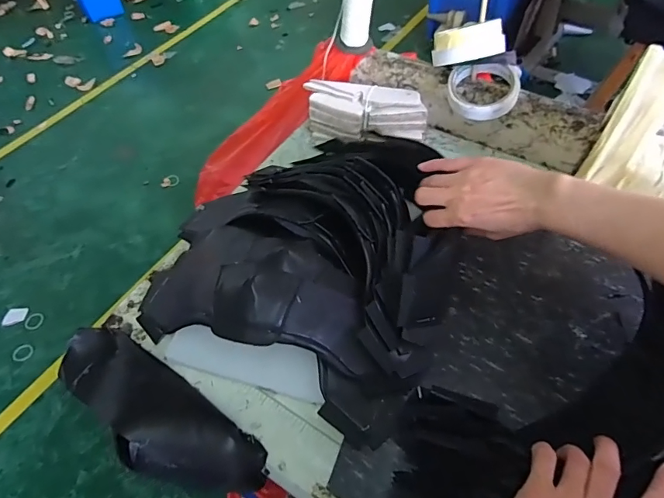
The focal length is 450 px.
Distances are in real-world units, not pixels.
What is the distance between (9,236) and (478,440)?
193.1cm

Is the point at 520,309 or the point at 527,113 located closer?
the point at 520,309

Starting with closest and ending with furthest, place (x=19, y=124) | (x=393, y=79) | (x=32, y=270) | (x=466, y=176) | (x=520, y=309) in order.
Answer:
(x=466, y=176) → (x=520, y=309) → (x=393, y=79) → (x=32, y=270) → (x=19, y=124)

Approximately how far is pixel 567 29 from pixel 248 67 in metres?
1.705

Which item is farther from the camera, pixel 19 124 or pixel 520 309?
pixel 19 124

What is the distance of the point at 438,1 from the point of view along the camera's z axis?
238.8 centimetres

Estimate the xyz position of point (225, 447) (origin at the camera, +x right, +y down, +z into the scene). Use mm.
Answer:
(-107, 198, 446)

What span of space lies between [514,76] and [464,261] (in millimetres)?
273

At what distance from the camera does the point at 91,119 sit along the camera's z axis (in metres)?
2.132

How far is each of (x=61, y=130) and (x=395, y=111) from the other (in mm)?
2017

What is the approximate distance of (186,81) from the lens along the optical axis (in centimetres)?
224.9

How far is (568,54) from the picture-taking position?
2435mm

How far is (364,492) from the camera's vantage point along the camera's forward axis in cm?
40.1

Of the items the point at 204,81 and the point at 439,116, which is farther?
the point at 204,81

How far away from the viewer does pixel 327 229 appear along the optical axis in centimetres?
52.3

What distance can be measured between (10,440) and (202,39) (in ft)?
7.162

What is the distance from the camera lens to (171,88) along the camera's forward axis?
2.240 meters

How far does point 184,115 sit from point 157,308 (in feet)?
5.877

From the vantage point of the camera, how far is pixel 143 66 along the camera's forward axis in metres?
2.386

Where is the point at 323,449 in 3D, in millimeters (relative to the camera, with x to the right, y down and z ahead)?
(-9, 199, 441)

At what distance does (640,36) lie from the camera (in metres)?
1.412

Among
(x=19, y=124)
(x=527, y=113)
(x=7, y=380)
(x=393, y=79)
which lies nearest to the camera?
(x=527, y=113)

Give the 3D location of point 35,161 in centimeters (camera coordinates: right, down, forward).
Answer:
(-127.5, -37.5, 191.5)
